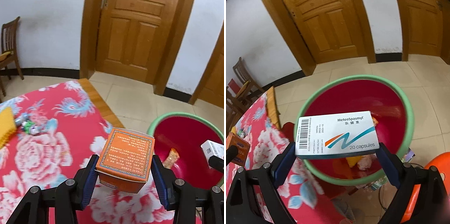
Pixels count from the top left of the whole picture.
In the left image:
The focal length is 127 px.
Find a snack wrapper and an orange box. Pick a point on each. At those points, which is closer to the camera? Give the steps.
Snack wrapper: pixel (172, 157), depth ≈ 47.4 cm
Orange box: pixel (126, 159), depth ≈ 10.3 cm
Compare the depths: 10.3 < 47.4
Answer: orange box
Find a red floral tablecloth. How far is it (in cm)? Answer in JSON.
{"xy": [32, 155], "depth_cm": 17.4}
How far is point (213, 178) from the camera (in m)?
0.275
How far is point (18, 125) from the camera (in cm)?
19.7
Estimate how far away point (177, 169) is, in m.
0.474
